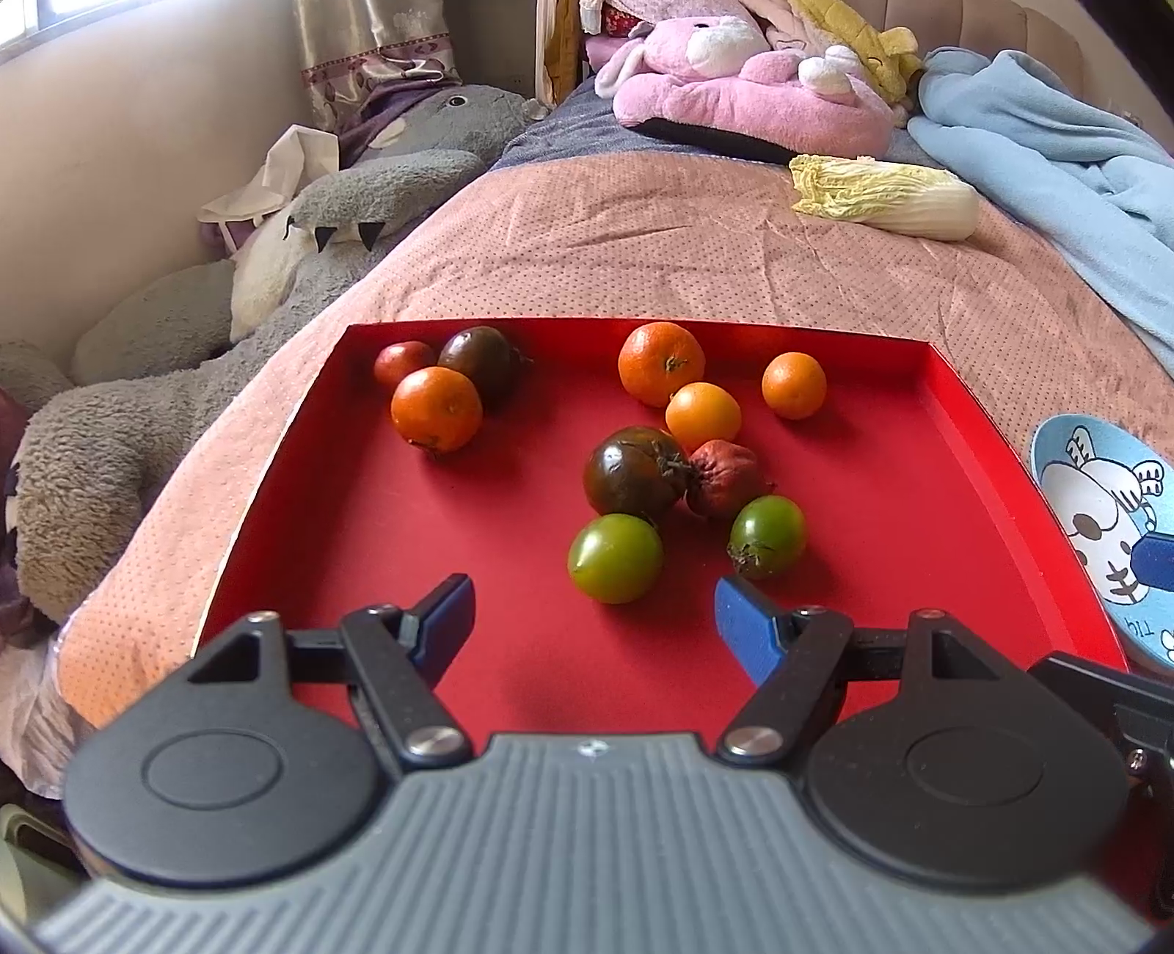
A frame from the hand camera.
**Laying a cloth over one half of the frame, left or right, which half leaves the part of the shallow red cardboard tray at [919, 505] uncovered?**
left

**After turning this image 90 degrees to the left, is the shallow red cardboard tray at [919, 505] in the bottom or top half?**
top

